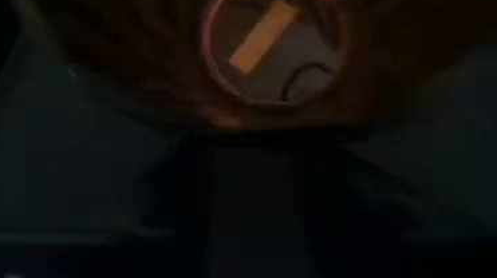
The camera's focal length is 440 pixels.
Report the horizontal and vertical correction that brings the gripper in line with the cup @ x=273, y=43. Reply in plain English. The gripper is lined up with the cup @ x=273, y=43 once it moves 0.9 centimetres to the right and 1.1 centimetres up.
Tell me whether the jaws would still fall short of the cup @ x=273, y=43 once pushed 3 centimetres along their axis. Reply YES or NO. YES
